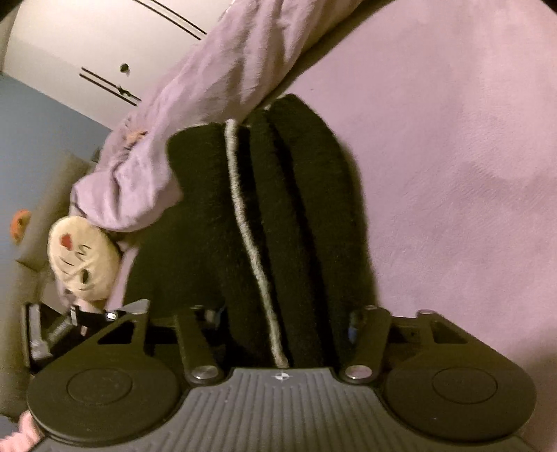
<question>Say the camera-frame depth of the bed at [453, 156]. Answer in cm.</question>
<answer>11.4 cm.</answer>
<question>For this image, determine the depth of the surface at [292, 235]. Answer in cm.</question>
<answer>12.9 cm.</answer>
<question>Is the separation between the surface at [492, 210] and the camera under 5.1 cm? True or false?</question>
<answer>False.</answer>
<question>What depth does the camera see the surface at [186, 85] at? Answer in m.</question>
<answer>0.318 m.</answer>
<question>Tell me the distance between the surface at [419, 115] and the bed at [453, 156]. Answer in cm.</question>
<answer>4.4 cm.</answer>
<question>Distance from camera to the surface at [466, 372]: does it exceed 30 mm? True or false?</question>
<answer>True.</answer>
